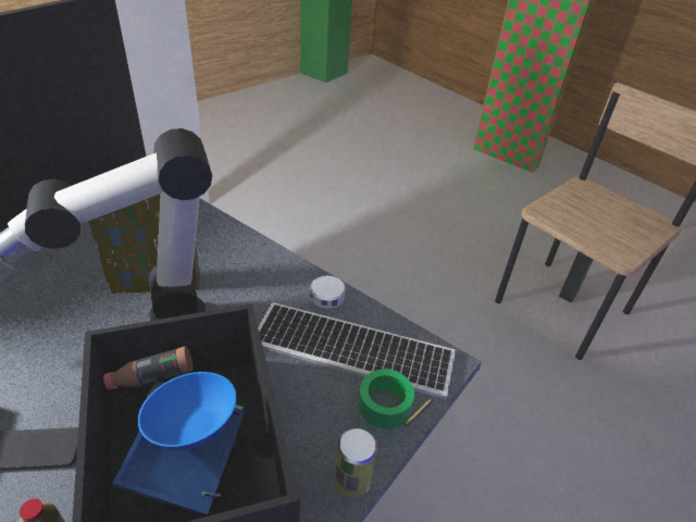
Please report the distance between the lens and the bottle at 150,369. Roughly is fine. It's 98 centimetres away.
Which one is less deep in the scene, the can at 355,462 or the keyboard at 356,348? The can.
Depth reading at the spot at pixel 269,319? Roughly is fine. Around 124 centimetres.
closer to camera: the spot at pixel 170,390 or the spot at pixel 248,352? The spot at pixel 170,390 is nearer the lens.
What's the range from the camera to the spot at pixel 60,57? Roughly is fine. It's 137 centimetres away.
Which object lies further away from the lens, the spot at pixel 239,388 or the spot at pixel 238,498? Farther: the spot at pixel 239,388
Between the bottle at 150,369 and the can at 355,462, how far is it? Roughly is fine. 40 centimetres
